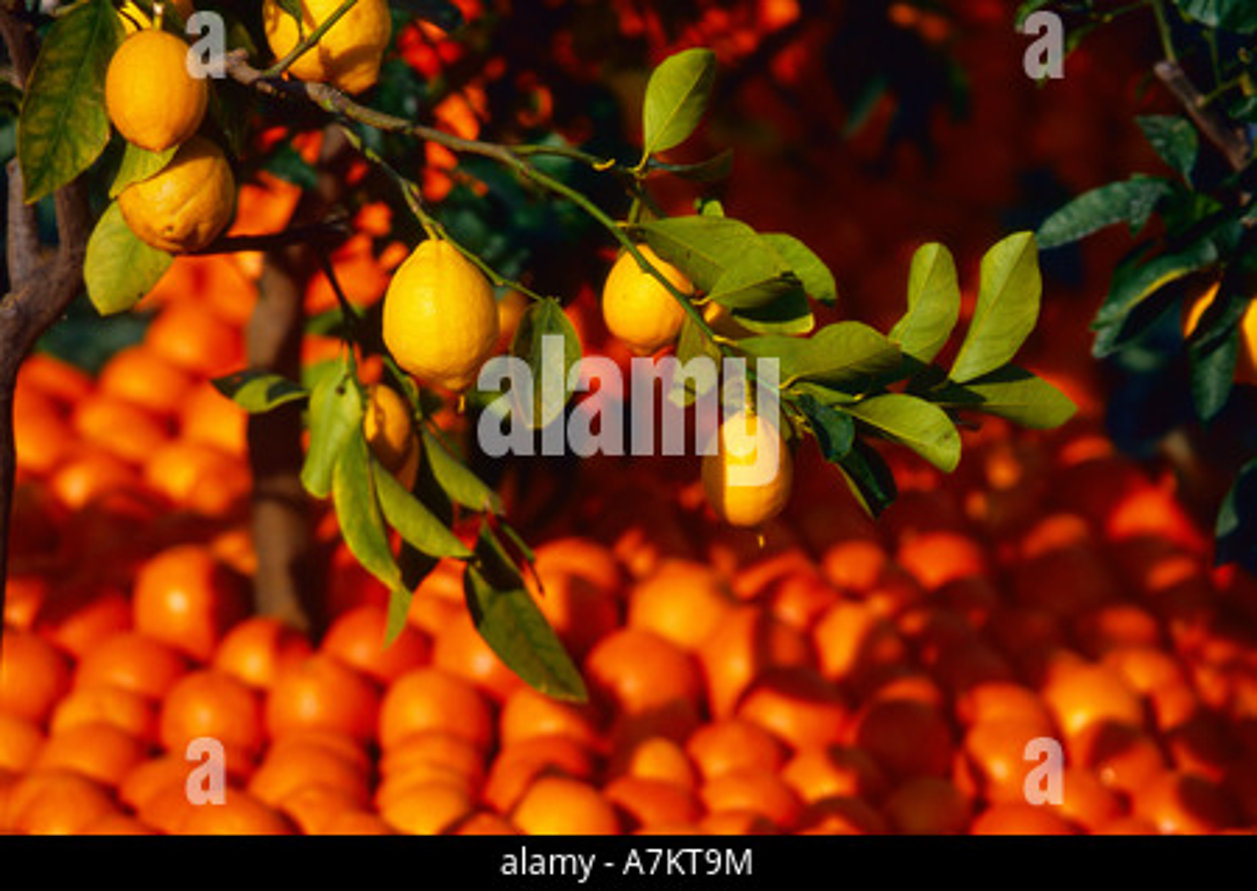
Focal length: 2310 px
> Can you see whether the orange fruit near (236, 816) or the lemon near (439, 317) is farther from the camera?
the orange fruit
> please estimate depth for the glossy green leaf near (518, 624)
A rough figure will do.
126 cm
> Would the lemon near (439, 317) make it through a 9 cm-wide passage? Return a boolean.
true
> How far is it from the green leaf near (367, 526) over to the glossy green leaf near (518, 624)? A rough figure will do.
13 cm
